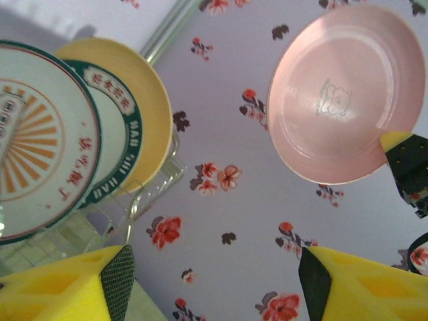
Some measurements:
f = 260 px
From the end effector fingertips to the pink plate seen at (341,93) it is 29.1 cm.
